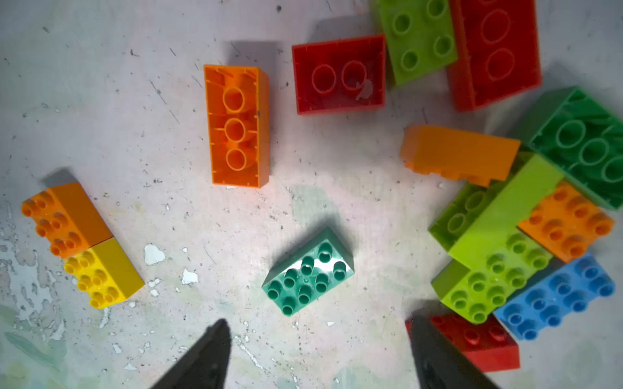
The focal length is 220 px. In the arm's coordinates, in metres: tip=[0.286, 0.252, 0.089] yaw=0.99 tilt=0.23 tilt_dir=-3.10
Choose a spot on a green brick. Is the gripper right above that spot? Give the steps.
Green brick: at (319, 266)
Where the gripper would land: (327, 256)
Gap right in the image ~ -0.006 m
Gap up in the image ~ -0.009 m
Image right, in the arm's axes = (cos(yaw), sin(yaw)) = (cos(0.99), sin(0.99)) = (0.549, 0.836)
Image up, in the arm's axes = (-sin(yaw), cos(yaw)) = (-0.836, 0.549)
Move = gap right * image right + gap up * image up = -0.006 * (0.549, 0.836) + (-0.009) * (-0.836, 0.549) = (0.004, -0.010) m
New position = tip + move = (0.286, 0.252) + (0.004, -0.010) = (0.290, 0.242) m
Distance to move = sqrt(0.004**2 + (-0.010)**2) = 0.011 m
Lined up (within 0.02 m)? 0.011 < 0.02, so yes
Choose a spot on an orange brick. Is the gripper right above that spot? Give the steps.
Orange brick: at (457, 154)
Where the gripper would land: (327, 256)
Gap right in the image ~ 0.067 m
Gap up in the image ~ 0.066 m
Image right, in the arm's axes = (cos(yaw), sin(yaw)) = (cos(0.99), sin(0.99)) = (0.549, 0.836)
Image up, in the arm's axes = (-sin(yaw), cos(yaw)) = (-0.836, 0.549)
Move = gap right * image right + gap up * image up = 0.067 * (0.549, 0.836) + 0.066 * (-0.836, 0.549) = (-0.018, 0.092) m
New position = tip + move = (0.286, 0.252) + (-0.018, 0.092) = (0.268, 0.344) m
Distance to move = sqrt((-0.018)**2 + 0.092**2) = 0.094 m
Lined up (within 0.02 m)? 0.094 >= 0.02, so no
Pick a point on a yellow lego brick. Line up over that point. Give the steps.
Yellow lego brick: at (102, 269)
Where the gripper would land: (327, 256)
Gap right in the image ~ -0.187 m
Gap up in the image ~ -0.028 m
Image right, in the arm's axes = (cos(yaw), sin(yaw)) = (cos(0.99), sin(0.99)) = (0.549, 0.836)
Image up, in the arm's axes = (-sin(yaw), cos(yaw)) = (-0.836, 0.549)
Move = gap right * image right + gap up * image up = -0.187 * (0.549, 0.836) + (-0.028) * (-0.836, 0.549) = (-0.079, -0.172) m
New position = tip + move = (0.286, 0.252) + (-0.079, -0.172) = (0.207, 0.080) m
Distance to move = sqrt((-0.079)**2 + (-0.172)**2) = 0.189 m
Lined up before the move (within 0.02 m)? 0.189 >= 0.02, so no
